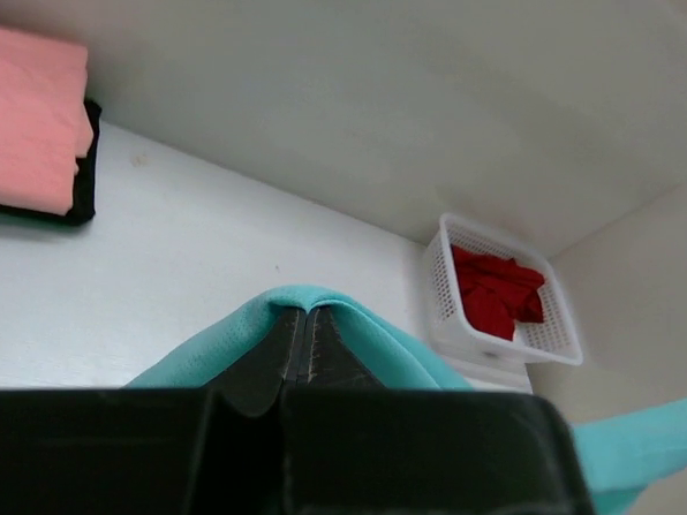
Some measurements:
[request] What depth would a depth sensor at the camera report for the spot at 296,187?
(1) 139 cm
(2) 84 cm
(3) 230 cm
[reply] (2)
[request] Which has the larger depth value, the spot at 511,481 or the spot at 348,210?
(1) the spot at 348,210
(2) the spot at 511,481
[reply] (1)
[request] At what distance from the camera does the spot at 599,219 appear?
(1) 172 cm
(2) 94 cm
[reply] (2)
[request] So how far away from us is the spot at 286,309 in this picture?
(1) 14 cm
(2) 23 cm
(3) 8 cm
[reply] (1)
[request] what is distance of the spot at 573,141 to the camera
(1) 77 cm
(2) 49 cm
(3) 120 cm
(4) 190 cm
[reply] (1)
